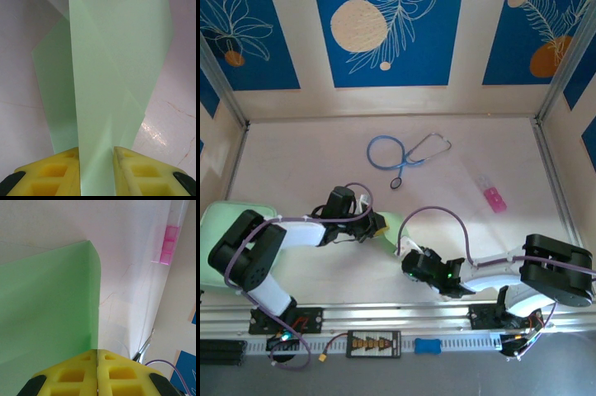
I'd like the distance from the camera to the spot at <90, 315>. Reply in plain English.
I'd say 17.2 centimeters.
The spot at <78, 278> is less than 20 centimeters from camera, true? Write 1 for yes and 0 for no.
1
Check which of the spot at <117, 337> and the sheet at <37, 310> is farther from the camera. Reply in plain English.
The spot at <117, 337> is the farther one.
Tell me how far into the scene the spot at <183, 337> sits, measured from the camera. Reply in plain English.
About 65.0 centimeters from the camera.
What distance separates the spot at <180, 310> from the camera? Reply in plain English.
It's 63.6 centimeters away.
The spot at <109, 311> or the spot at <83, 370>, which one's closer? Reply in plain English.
The spot at <83, 370> is nearer the lens.
